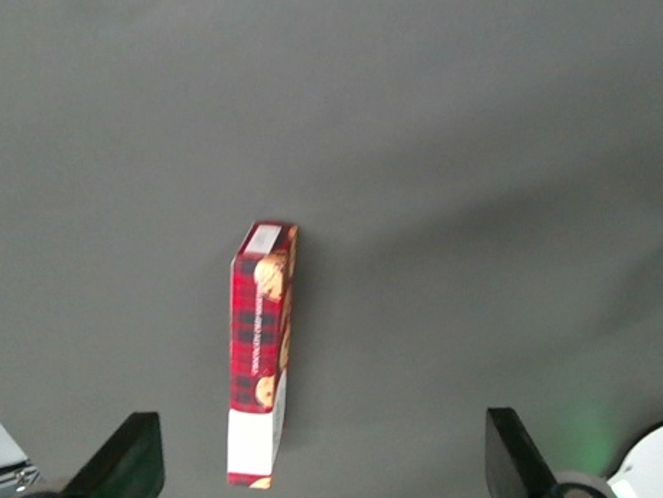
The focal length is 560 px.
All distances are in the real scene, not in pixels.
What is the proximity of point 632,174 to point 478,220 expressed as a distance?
5.59 inches

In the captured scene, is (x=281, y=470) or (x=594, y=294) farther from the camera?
(x=281, y=470)

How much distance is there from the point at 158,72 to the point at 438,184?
0.259 meters

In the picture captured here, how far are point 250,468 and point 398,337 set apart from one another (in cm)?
18.4

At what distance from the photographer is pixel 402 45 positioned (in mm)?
450

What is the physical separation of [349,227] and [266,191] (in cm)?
8.3

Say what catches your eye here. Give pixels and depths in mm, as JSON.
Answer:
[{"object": "red cookie box", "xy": [260, 355], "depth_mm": 469}]

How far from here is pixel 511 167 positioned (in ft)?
1.594

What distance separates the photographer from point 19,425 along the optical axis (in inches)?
24.68

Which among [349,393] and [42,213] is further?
[349,393]

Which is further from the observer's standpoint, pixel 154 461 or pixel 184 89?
pixel 184 89

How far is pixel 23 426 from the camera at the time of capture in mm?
627

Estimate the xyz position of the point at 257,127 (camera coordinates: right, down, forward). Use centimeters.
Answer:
(-6.3, -10.6, 48.4)

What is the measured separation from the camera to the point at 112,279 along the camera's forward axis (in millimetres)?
549

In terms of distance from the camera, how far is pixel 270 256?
0.445 m

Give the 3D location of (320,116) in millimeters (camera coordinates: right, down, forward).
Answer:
(-9, -114, 477)

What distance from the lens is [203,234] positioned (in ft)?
1.729

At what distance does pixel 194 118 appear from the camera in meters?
0.483
